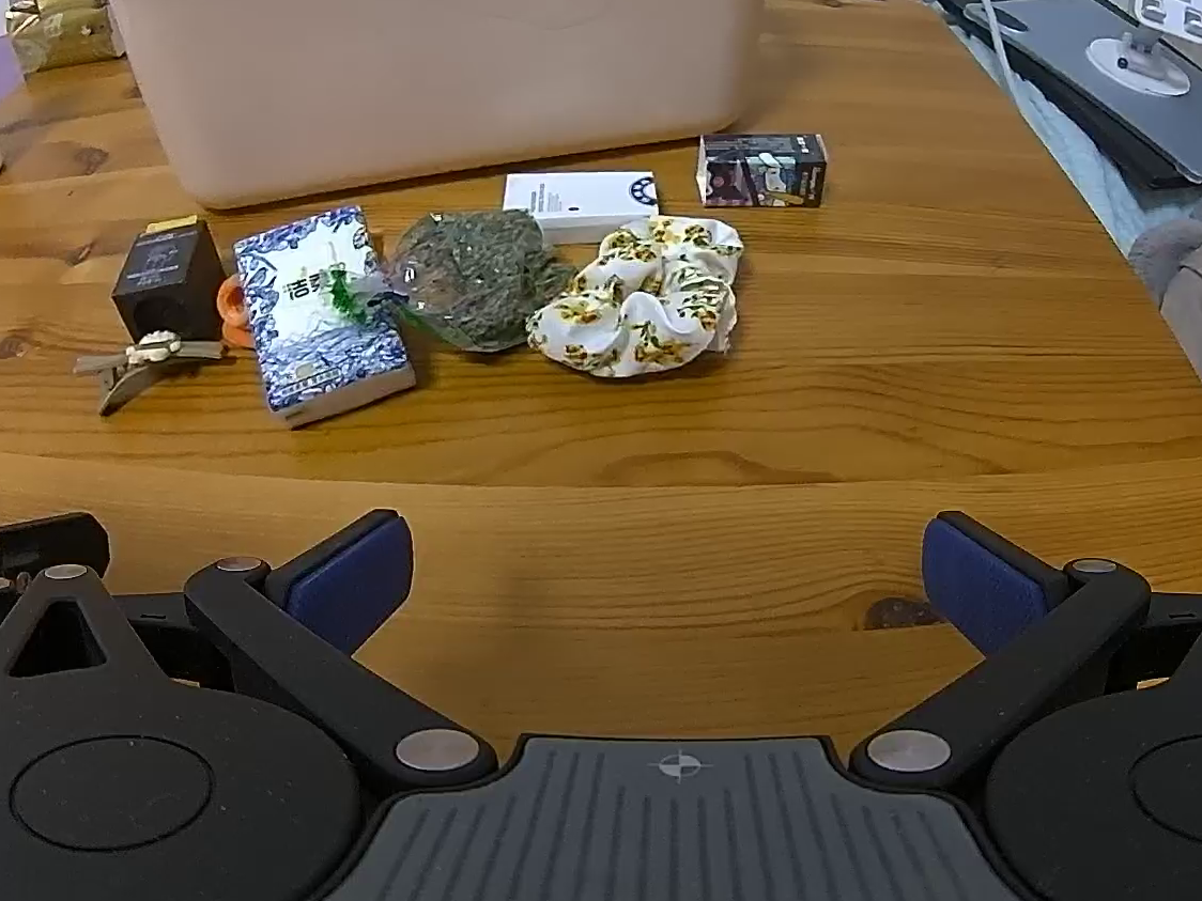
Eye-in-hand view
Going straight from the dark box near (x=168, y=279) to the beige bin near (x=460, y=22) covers 13.8 cm.
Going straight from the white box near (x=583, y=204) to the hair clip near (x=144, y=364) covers 16.8 cm.
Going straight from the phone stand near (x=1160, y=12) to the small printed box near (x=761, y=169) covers 39.4 cm.
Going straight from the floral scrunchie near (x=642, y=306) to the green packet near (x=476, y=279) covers 5.2 cm.
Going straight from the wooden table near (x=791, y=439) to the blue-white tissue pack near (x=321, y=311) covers 14.4 cm.
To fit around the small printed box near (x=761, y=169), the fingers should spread 2.9 cm.
